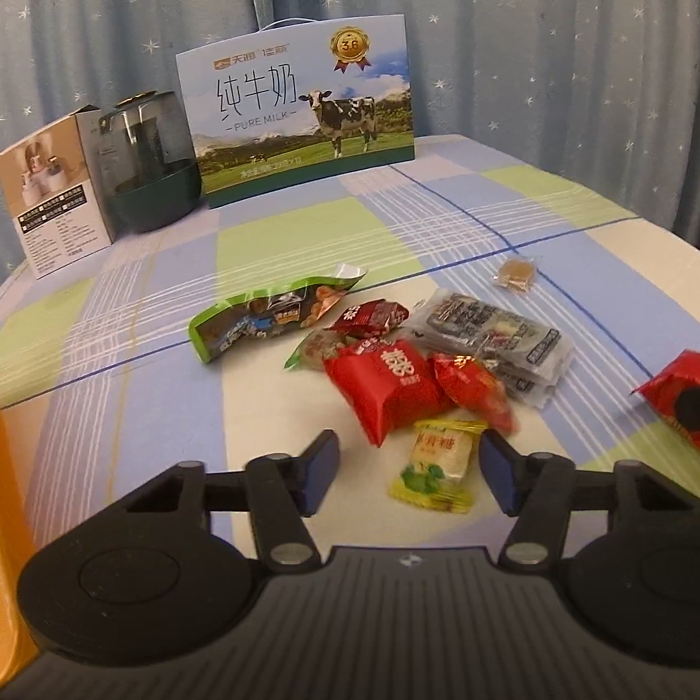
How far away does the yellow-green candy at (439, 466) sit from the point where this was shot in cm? The yellow-green candy at (439, 466) appears at a camera distance of 15.1 centimetres.
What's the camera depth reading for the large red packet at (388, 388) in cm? From where the picture was taken, the large red packet at (388, 388) is about 16.1 centimetres away.
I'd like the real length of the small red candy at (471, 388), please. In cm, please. The length of the small red candy at (471, 388) is about 4.2 centimetres.
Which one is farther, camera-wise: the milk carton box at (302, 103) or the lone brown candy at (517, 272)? Of the milk carton box at (302, 103) and the lone brown candy at (517, 272), the more remote from the camera is the milk carton box.
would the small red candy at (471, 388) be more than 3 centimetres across no
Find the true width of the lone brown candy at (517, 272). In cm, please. The breadth of the lone brown candy at (517, 272) is about 2.5 centimetres.
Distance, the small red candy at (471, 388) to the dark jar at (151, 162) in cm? The 3D distance between the small red candy at (471, 388) and the dark jar at (151, 162) comes to 44.4 centimetres.
